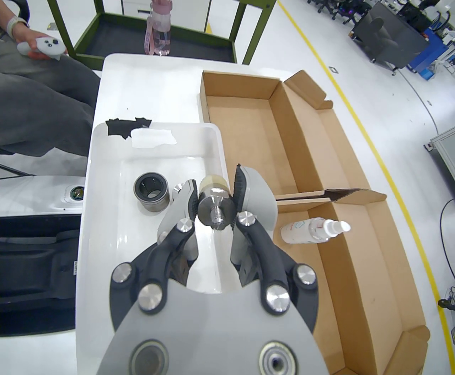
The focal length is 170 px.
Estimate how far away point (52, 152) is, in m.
0.84
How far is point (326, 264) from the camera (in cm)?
33.6
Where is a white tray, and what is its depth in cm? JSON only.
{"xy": [117, 228], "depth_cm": 29.3}
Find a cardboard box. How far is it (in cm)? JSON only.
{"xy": [283, 130], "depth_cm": 44.2}
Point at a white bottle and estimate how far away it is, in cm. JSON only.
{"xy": [316, 229], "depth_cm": 25.9}
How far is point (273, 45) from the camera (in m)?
1.83
